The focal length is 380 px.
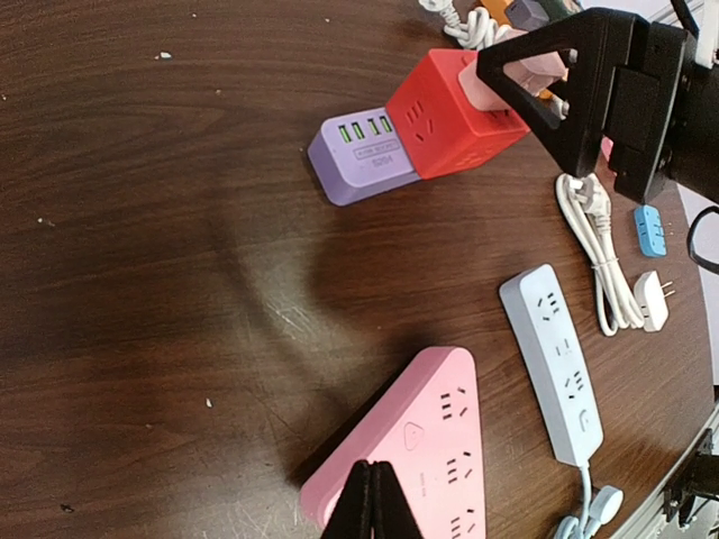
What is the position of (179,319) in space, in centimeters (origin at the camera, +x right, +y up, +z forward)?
(-10.8, -2.2, 19.5)

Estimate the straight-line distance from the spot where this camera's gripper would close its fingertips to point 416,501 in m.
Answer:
0.123

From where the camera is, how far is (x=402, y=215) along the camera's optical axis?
26.2 centimetres

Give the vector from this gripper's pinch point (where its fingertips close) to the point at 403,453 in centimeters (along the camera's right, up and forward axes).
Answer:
(1.7, -4.0, 9.6)

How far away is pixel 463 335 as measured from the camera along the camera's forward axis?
0.870 feet

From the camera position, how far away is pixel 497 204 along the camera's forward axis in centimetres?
30.0

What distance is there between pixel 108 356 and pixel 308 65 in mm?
243

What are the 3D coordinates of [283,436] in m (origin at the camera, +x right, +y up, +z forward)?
(-0.050, -0.092, 0.206)

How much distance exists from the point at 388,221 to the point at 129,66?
220 millimetres

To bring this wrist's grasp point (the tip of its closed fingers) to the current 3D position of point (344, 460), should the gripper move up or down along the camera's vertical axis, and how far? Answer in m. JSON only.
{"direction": "down", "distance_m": 0.042}

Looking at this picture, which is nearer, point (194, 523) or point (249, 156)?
point (194, 523)

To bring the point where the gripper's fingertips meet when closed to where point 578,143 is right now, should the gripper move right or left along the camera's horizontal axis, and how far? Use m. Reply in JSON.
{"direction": "right", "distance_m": 0.079}

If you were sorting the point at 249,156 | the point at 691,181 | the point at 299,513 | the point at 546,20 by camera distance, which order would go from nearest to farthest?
the point at 691,181, the point at 299,513, the point at 249,156, the point at 546,20

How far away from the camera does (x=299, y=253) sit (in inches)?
9.01

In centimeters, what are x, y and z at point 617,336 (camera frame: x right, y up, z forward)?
(26.6, -6.0, 34.4)

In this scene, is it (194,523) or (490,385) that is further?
(490,385)

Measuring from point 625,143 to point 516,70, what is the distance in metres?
0.078

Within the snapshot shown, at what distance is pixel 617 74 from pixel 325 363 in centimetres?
20.7

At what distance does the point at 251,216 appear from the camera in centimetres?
22.1

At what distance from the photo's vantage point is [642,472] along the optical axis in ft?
1.119

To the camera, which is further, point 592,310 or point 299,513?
point 592,310

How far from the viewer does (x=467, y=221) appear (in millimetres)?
284

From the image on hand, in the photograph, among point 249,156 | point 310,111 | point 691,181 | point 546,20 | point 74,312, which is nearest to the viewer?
point 691,181

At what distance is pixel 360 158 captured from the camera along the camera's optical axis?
221 mm

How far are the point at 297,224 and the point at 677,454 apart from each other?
59.7 cm

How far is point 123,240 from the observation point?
0.617 feet

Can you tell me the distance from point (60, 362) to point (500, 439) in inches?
12.01
